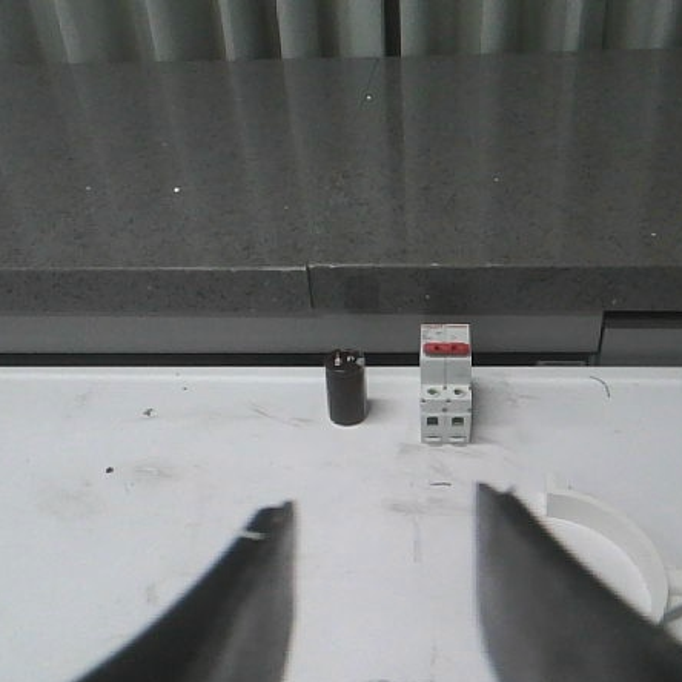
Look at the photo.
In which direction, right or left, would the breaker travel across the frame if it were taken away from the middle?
Right.

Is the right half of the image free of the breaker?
No.

